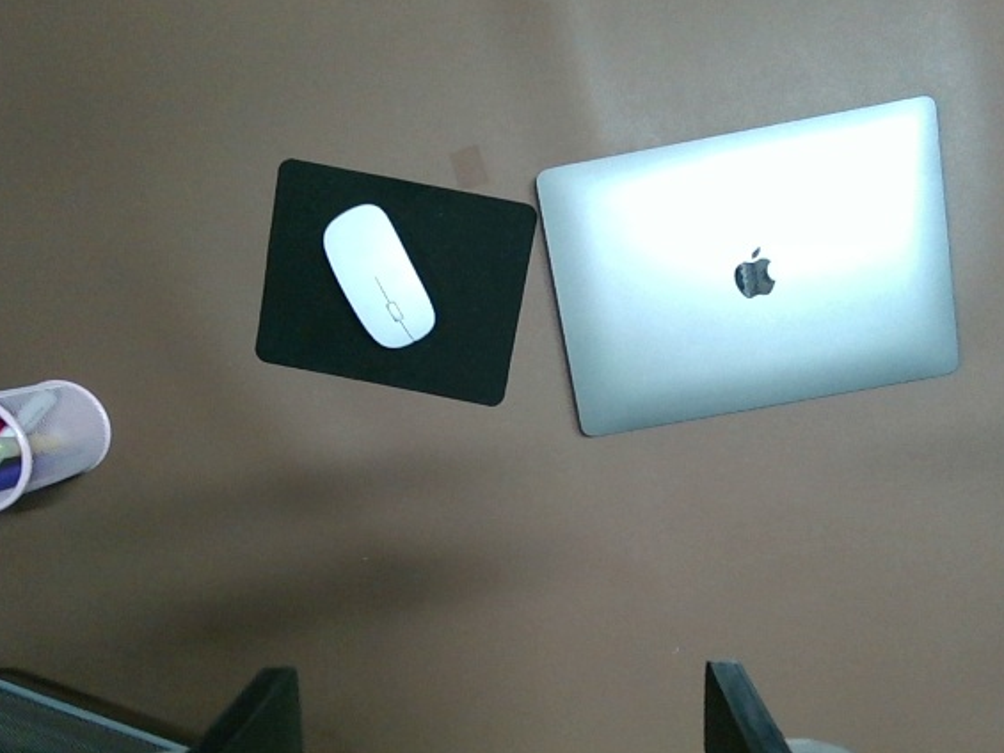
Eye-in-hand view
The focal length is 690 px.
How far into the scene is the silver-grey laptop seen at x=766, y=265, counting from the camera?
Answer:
Somewhere near 52.8 cm.
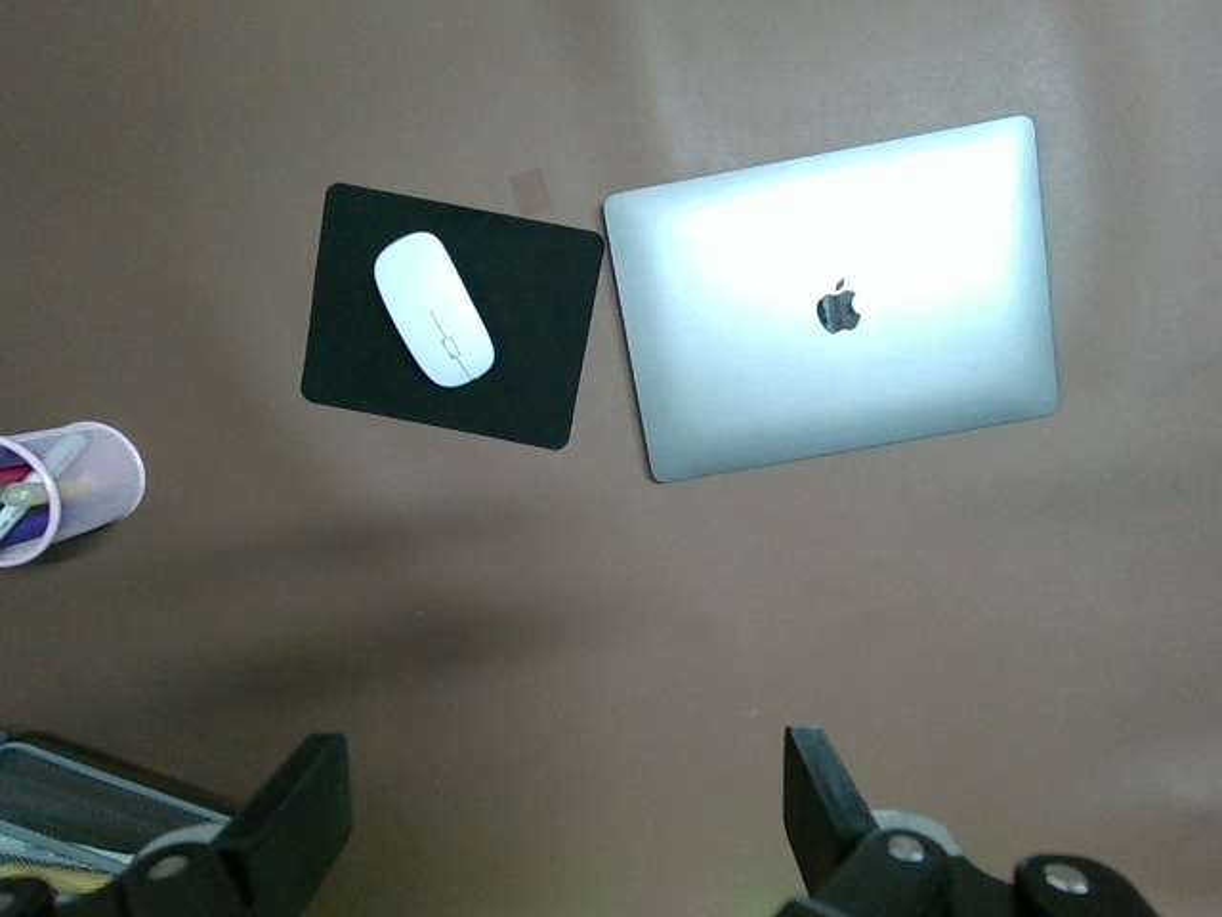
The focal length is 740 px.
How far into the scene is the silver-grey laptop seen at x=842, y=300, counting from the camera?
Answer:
Somewhere near 52.7 cm.
